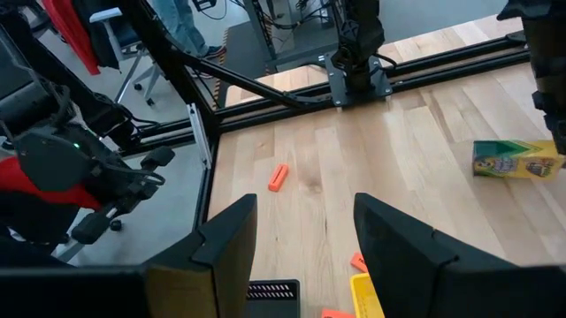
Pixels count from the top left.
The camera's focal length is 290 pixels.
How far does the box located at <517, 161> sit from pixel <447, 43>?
The distance is about 38.5cm.

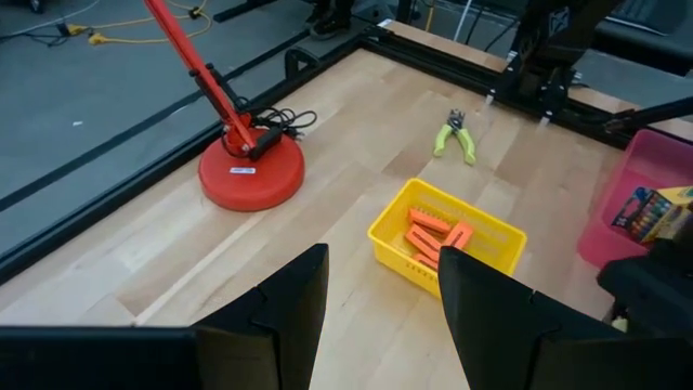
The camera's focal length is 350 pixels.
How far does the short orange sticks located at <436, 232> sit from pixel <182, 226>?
The distance is about 32.7cm.

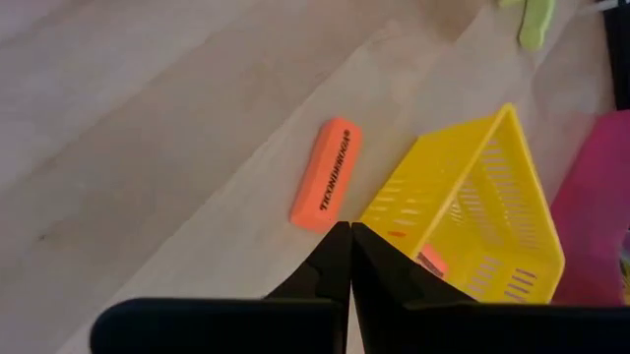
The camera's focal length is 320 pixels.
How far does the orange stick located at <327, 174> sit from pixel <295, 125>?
The distance is about 2.9cm.

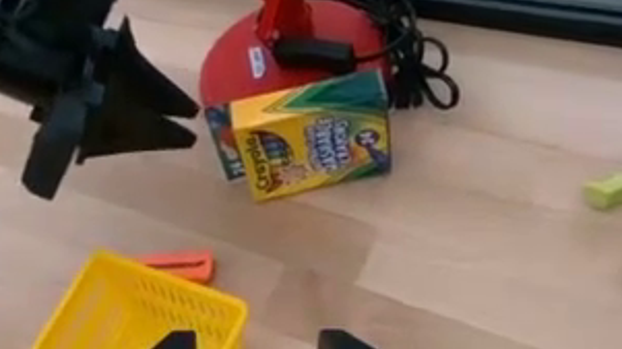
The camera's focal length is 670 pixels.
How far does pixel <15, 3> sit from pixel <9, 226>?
The distance is about 19.6cm.

